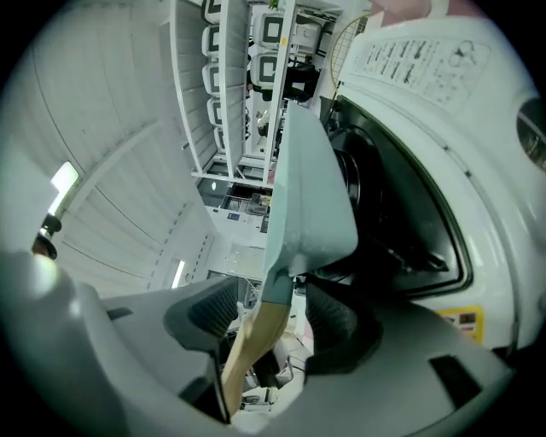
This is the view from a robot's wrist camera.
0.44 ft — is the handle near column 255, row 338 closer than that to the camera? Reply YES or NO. YES.
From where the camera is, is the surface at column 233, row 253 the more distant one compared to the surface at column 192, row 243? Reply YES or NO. YES.
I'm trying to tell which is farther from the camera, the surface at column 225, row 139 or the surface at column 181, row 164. The surface at column 181, row 164.
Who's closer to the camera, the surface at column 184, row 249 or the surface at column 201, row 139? The surface at column 201, row 139.
